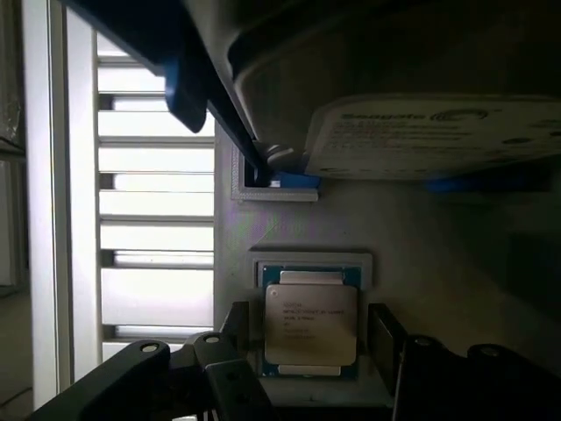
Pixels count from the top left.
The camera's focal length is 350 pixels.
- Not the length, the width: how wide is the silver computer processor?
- Maybe 4.1cm.
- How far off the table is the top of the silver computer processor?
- Its top is 1.8cm up.
